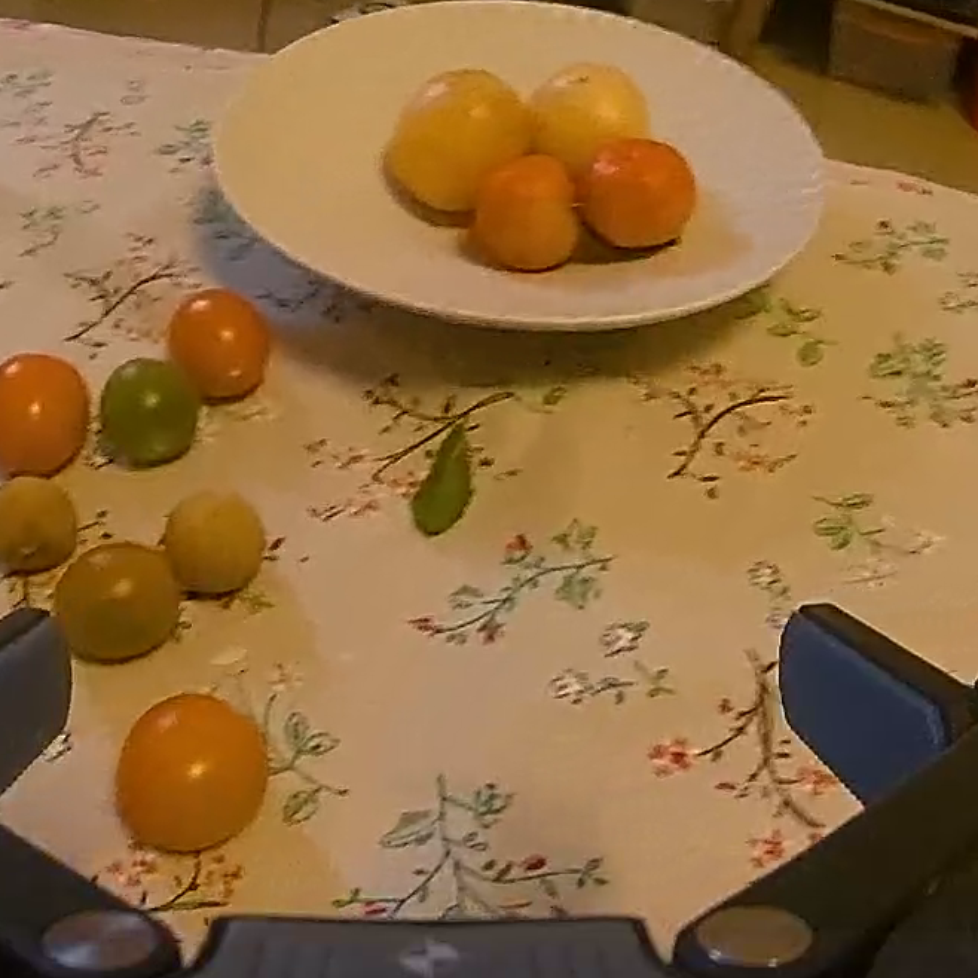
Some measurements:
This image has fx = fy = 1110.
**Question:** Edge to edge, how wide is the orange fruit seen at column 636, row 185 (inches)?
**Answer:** 1.4in

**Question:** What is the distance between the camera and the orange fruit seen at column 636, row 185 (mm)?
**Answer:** 345mm

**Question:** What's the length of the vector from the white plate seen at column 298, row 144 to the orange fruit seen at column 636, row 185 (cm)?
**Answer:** 12.3cm

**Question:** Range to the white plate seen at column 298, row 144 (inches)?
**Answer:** 15.3in

